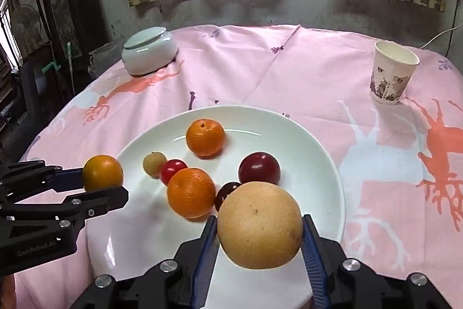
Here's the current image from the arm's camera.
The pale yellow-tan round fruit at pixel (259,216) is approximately 0.040 m in width.
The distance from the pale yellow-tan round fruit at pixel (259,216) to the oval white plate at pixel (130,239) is 0.174 m.
